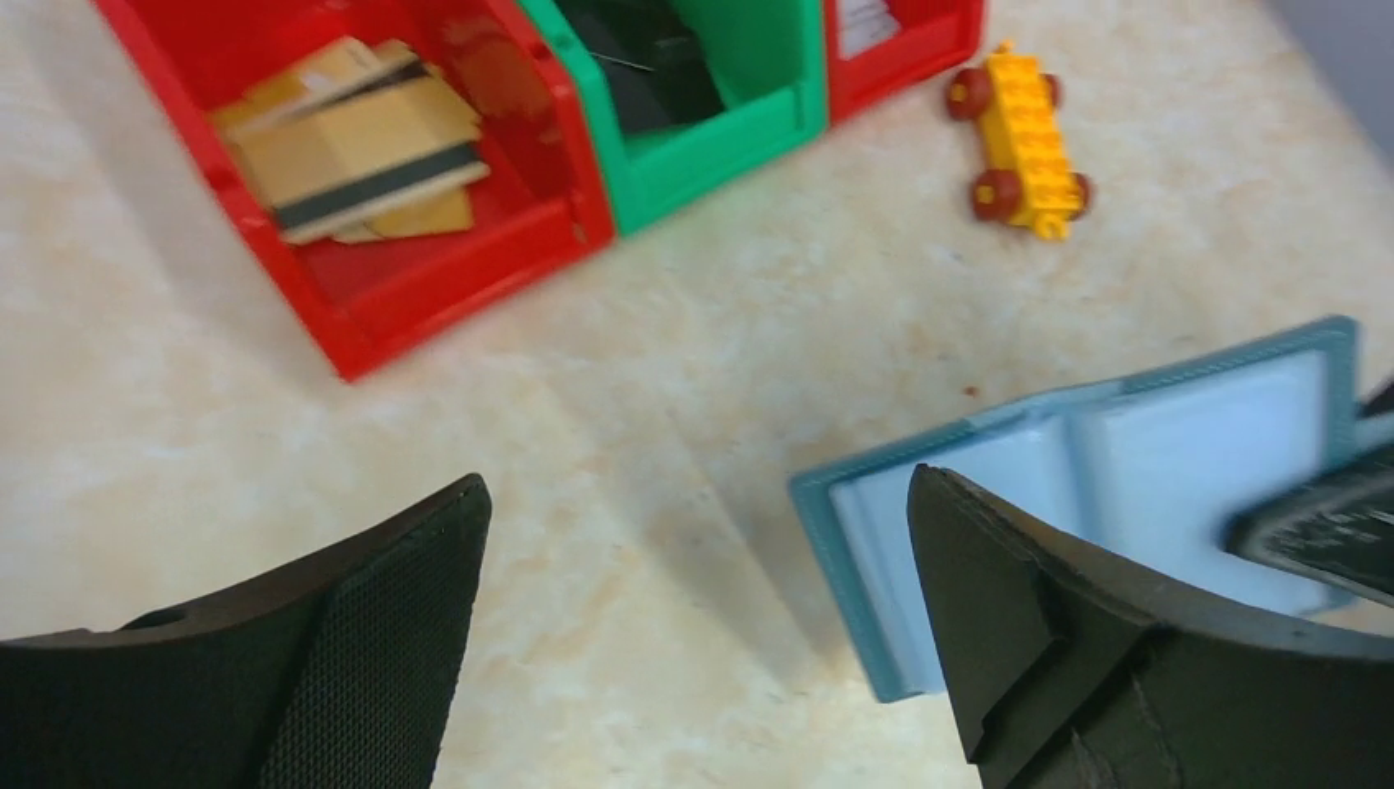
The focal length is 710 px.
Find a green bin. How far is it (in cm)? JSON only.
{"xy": [761, 33], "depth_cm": 32.6}
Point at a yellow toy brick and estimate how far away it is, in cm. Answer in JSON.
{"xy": [1028, 193], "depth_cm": 36.8}
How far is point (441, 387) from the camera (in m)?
0.29
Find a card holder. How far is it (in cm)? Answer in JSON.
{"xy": [1135, 456], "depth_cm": 19.8}
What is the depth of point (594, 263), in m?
0.32
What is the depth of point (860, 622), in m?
0.23
